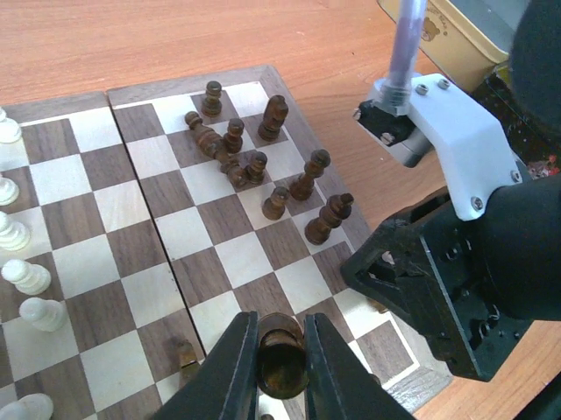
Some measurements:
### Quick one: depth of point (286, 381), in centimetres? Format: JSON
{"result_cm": 8.5}

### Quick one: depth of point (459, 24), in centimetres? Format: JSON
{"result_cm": 37.1}

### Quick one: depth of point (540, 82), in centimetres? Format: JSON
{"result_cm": 6.2}

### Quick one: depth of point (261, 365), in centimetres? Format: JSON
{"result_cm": 8.6}

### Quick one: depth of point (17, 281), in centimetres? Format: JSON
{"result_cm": 16.7}

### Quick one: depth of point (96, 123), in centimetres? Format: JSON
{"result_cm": 23.9}

